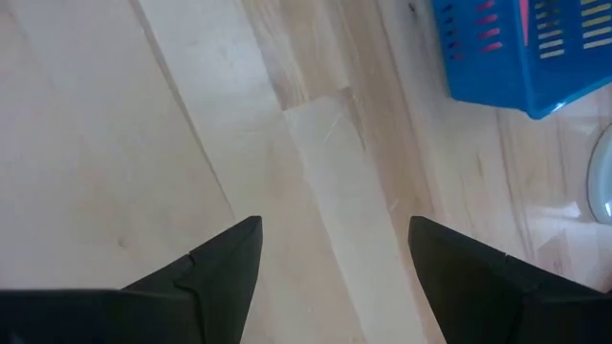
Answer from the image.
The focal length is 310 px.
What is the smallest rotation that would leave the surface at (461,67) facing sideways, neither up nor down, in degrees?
13
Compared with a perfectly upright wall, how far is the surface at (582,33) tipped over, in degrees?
12
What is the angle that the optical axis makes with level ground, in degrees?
66
